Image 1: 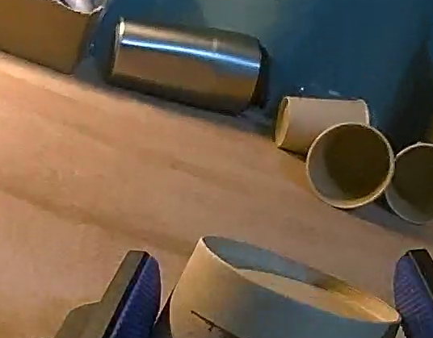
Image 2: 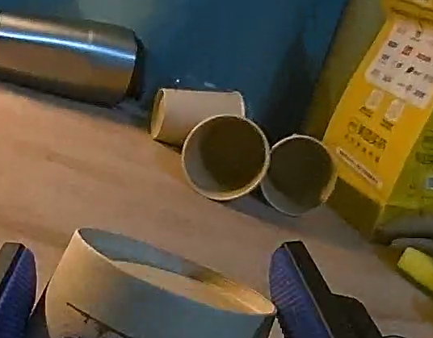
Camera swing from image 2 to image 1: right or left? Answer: left
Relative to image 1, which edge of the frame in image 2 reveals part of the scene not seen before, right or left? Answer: right
